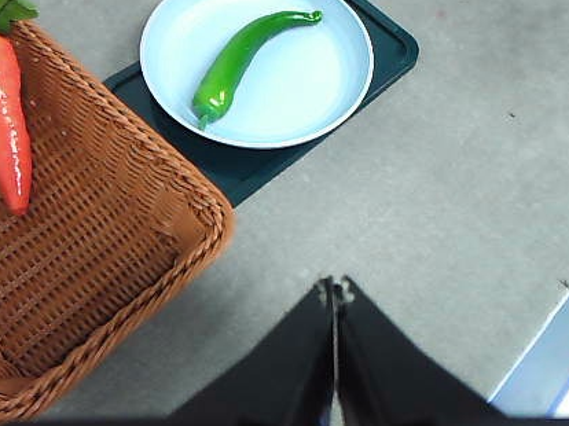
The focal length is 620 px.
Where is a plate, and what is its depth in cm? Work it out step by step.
Pixel: (305, 81)
Edges: (140, 57), (373, 57)
Span in the image = 373 - 140 = 233 px
Real span ≈ 20.3 cm
Depth = focal length × real span / span in the image = 620 × 20.3 / 233 = 54.0 cm
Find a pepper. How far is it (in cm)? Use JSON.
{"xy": [213, 95], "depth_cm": 50.5}
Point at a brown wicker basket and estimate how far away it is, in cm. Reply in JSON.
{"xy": [10, 307], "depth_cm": 42.3}
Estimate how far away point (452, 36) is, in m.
0.608
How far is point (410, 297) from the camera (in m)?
0.465
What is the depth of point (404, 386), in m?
0.085
